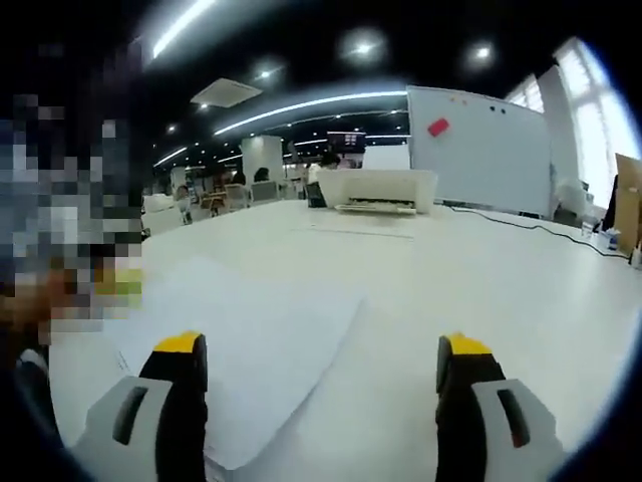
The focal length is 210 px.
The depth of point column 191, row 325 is 16.3 centimeters.
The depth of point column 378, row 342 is 14.7 centimeters.
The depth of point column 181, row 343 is 7.9 centimeters.
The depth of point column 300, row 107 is 397.6 centimeters.
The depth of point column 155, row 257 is 35.2 centimeters.
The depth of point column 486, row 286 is 19.8 centimeters.
